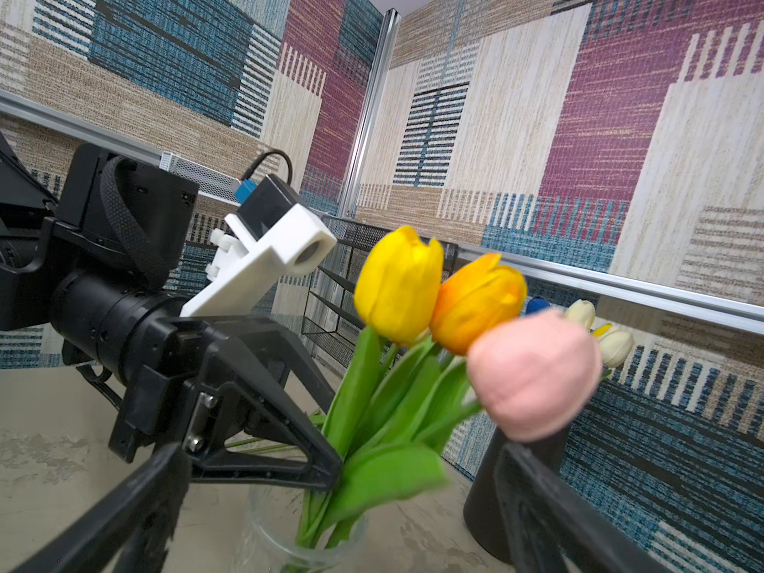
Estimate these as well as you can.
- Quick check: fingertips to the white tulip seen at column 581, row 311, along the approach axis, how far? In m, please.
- Around 0.287 m.
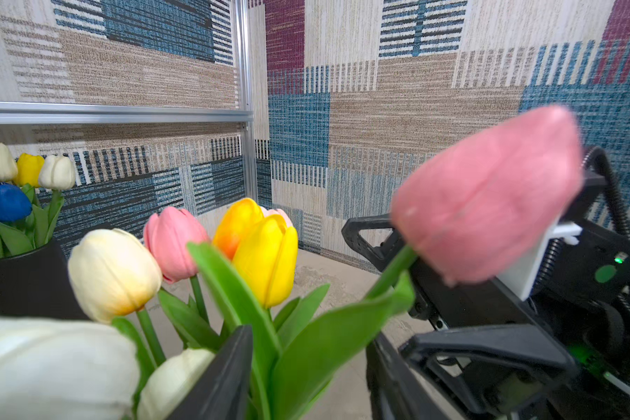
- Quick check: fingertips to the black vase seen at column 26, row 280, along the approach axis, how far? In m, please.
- Around 0.177 m.
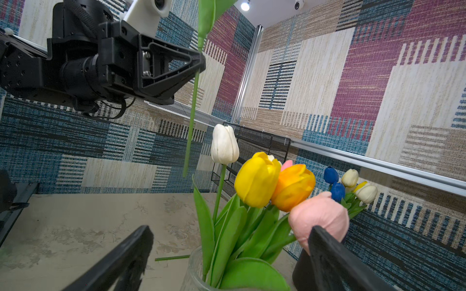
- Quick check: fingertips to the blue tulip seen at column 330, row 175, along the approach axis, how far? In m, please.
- Around 0.286 m.
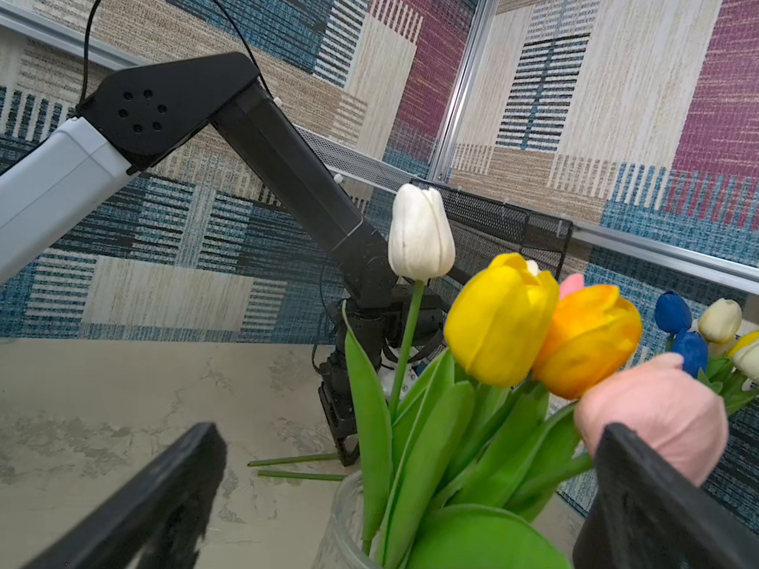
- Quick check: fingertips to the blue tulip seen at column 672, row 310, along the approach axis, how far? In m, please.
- Around 0.274 m.
